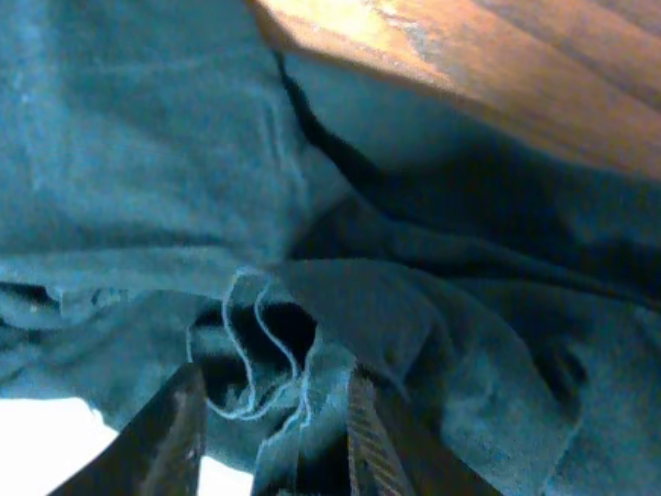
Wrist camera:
[request] Can you tell me how I should move the hand, sideways, vertically and forward or back, to get to the fabric located at column 181, row 197? Roughly is fine. Use a full sentence.
[reply] The move that takes the tool tip to the fabric located at column 181, row 197, in its own frame, is 3cm to the left, 2cm up and 6cm forward.
